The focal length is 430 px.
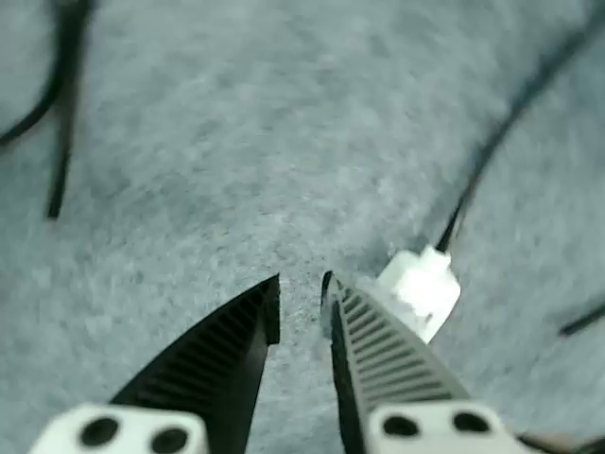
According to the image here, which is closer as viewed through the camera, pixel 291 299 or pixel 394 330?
pixel 394 330

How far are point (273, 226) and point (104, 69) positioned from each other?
0.276 ft

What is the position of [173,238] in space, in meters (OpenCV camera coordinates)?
(-0.055, 0.005, 0.181)

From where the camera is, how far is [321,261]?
0.189 metres

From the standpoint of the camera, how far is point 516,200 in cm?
17.7

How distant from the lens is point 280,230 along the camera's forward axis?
7.08 inches

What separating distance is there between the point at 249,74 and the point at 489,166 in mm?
99

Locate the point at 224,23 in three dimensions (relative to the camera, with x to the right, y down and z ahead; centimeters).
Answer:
(-2.6, -6.8, 14.2)

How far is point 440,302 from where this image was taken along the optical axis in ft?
0.590

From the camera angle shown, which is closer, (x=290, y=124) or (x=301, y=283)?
(x=290, y=124)

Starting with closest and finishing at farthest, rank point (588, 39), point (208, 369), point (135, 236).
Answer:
point (208, 369), point (588, 39), point (135, 236)

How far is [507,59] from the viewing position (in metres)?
0.149

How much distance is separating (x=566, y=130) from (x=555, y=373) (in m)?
0.133

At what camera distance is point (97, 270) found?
189 millimetres

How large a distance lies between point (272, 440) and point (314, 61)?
0.205 meters

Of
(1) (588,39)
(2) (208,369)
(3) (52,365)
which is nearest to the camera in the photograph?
(2) (208,369)

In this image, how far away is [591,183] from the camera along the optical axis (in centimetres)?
17.3

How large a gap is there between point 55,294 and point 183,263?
6.3 cm

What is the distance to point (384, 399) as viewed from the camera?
8.1 cm

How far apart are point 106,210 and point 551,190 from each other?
182 mm

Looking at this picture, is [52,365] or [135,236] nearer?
[135,236]

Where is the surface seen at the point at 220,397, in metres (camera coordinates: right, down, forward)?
(-0.016, 0.034, 0.086)

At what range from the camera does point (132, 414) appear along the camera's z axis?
0.075 m
